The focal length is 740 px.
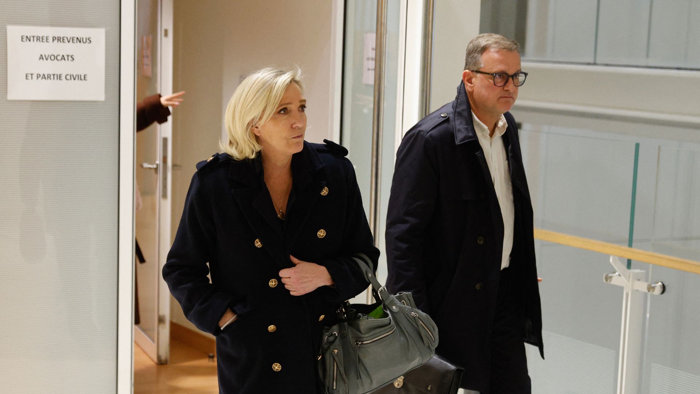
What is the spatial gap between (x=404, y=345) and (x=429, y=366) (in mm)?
378

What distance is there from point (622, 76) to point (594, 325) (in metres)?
4.28

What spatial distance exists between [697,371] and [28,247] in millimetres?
2733

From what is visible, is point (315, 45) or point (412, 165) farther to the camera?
point (315, 45)

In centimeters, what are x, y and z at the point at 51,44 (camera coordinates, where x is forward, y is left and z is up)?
(274, 111, 56)

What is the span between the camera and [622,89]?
23.5ft

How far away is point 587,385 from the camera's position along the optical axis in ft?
11.0

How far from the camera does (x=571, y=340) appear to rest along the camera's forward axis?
3477 mm

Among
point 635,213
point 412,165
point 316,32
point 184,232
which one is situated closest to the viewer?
point 184,232

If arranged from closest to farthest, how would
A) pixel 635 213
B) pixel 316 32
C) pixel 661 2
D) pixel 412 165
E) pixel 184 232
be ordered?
1. pixel 184 232
2. pixel 412 165
3. pixel 635 213
4. pixel 316 32
5. pixel 661 2

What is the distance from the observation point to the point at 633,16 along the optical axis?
683 centimetres

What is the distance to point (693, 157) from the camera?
3.75 meters

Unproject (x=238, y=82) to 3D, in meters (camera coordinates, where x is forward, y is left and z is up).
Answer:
(4.57, 0.69, 0.71)

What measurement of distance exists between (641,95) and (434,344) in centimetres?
582

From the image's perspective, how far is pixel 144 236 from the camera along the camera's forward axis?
474cm

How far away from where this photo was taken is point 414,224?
2.36 m

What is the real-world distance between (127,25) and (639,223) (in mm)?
2311

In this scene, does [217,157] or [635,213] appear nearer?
[217,157]

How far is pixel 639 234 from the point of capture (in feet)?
10.9

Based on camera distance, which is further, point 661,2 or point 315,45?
point 661,2

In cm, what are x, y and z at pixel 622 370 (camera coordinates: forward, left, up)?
(305, -112, -72)

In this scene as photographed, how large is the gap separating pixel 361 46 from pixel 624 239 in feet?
5.64

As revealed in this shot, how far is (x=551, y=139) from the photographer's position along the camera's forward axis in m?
4.94
